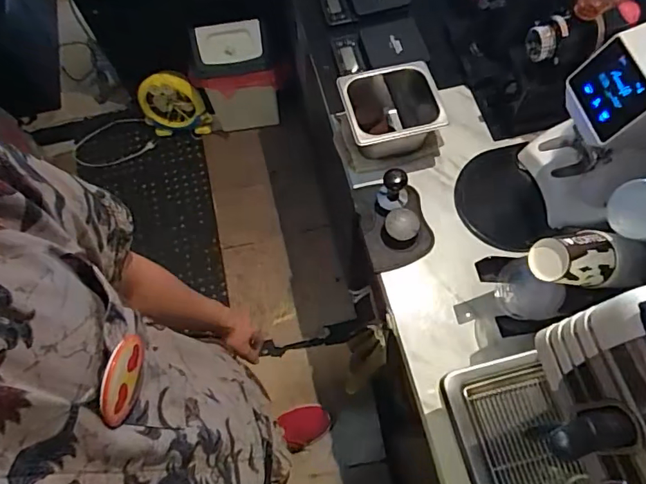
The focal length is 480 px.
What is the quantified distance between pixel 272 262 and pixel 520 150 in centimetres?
97.2

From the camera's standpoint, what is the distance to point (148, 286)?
0.583 metres

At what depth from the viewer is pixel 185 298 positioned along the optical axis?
0.641 meters

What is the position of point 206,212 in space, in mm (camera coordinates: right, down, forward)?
(-427, -110, 1748)

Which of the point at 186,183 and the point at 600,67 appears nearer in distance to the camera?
the point at 600,67

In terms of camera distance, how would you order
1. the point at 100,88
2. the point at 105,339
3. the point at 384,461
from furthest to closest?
1. the point at 100,88
2. the point at 384,461
3. the point at 105,339

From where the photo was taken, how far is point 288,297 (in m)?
1.633

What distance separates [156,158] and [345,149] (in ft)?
3.728

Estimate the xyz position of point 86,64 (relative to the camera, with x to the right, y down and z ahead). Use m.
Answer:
(-0.935, -0.704, 1.879)

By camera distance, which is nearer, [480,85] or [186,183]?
[480,85]

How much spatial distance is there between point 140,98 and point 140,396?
5.320ft

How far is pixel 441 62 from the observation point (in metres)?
1.084

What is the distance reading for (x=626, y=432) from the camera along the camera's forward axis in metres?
0.323

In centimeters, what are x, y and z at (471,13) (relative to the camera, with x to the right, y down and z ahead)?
(30.1, -46.3, 96.5)

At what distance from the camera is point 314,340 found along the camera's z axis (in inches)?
61.18

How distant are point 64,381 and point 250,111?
157.9 centimetres

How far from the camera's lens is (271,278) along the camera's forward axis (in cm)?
164.8

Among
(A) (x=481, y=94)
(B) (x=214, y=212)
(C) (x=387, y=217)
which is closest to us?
(C) (x=387, y=217)

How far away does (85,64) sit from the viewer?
1883 millimetres

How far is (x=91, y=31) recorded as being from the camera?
1.607 metres

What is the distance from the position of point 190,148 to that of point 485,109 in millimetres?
1224

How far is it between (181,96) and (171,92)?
0.116 ft

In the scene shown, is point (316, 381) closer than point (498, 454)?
No
